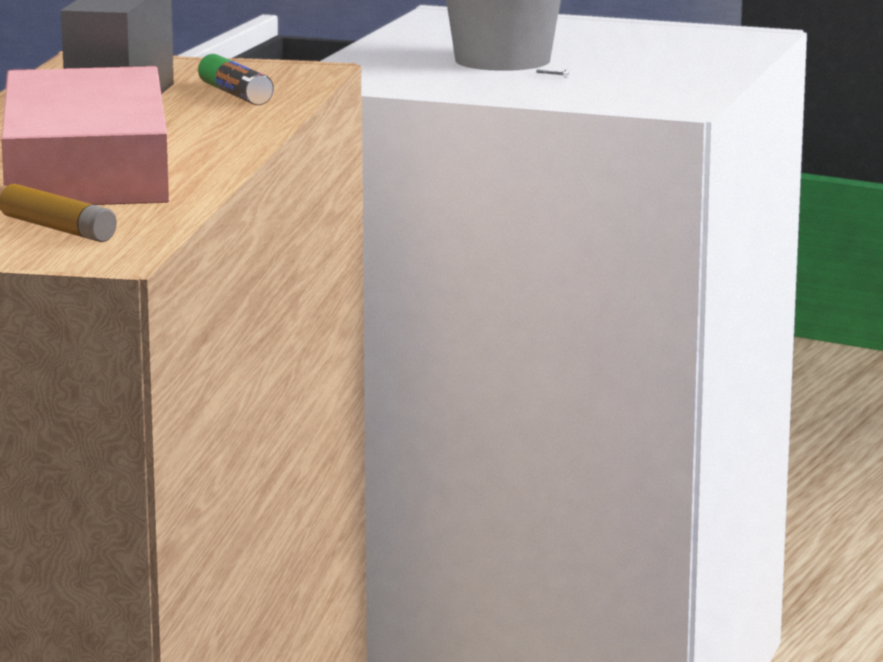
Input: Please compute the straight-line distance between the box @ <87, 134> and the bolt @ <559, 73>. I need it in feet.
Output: 1.7ft.
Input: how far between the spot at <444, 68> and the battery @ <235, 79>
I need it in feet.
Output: 0.9ft.
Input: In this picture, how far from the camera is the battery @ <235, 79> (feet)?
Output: 5.0ft.
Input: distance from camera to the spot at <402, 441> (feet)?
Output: 5.8ft.
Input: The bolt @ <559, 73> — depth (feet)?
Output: 5.7ft.
